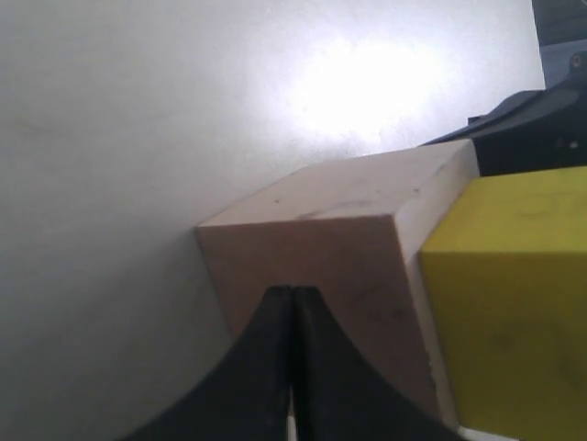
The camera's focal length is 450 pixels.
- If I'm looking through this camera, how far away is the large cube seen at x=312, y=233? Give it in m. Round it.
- Close to 0.13 m.
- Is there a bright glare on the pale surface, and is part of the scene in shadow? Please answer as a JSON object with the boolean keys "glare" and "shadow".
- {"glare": true, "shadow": true}
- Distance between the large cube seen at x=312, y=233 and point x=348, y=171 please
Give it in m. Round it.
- Around 0.06 m.
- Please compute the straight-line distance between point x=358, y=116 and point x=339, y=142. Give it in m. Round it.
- About 0.03 m, straight-line.
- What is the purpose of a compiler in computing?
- A compiler translates source code written in a programming language into another form, such as machine code, that a computer can execute.
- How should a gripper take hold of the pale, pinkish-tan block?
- The gripper should align its fingers with two opposite flat faces of the block and close evenly, taking care not to strike the neighbouring block.
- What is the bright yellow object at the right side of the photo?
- It is a yellow block with flat faces and straight edges.
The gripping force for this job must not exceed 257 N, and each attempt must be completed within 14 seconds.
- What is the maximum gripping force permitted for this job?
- The maximum gripping force permitted is 257 N.
